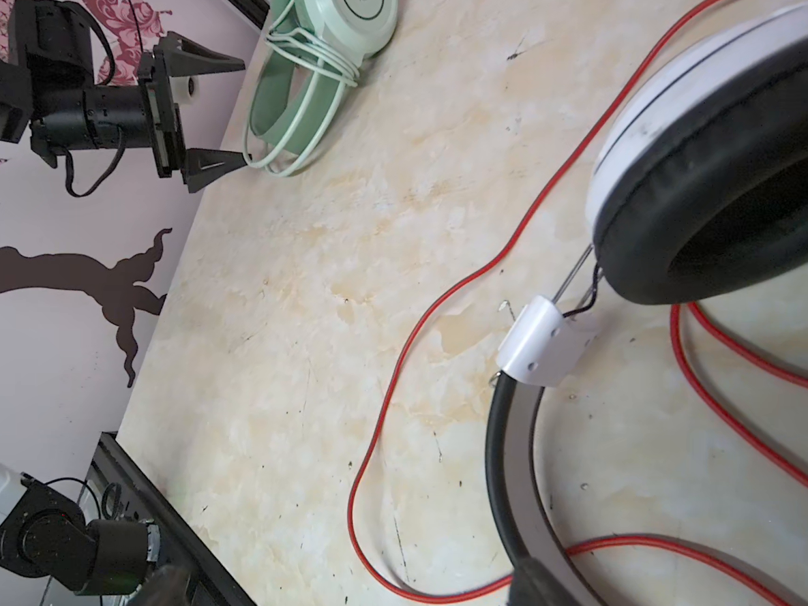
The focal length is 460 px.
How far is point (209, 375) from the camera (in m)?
0.52
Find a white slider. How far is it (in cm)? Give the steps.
Pixel: (536, 347)
Opposite edges: (521, 383), (564, 314)
Size in the image = sqrt((564 - 521)^2 + (383 - 314)^2) = 81 px
Physical size ≈ 3.2 cm
Depth = focal length * physical size / size in the image = 460 * 3.2 / 81 = 18.2 cm
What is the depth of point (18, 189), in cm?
64.4
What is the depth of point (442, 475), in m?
0.27
